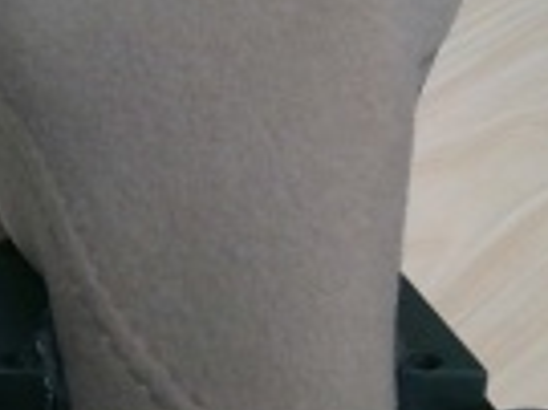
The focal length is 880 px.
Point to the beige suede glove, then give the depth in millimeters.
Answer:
[196, 62], 82 millimeters

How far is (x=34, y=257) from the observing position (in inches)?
3.43

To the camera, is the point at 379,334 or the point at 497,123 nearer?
the point at 379,334

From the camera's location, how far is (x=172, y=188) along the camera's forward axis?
8.1 centimetres

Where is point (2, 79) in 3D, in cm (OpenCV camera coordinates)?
(-2.6, -1.2, 8.3)

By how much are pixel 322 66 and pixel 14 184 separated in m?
0.032

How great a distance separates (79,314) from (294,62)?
0.100 feet

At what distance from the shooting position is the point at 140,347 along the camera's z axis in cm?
7.8

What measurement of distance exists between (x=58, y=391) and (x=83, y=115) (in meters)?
0.026

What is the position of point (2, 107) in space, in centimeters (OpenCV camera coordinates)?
(-2.6, -1.0, 8.3)

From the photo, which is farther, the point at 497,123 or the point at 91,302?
the point at 497,123

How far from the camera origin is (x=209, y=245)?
80 millimetres

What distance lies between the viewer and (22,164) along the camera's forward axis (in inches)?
3.28

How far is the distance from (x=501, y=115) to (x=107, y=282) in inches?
13.29

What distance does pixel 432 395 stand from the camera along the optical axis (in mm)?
84

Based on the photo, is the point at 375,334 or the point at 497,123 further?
the point at 497,123

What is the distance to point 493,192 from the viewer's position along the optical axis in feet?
1.225

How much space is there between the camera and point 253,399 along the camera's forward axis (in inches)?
3.02
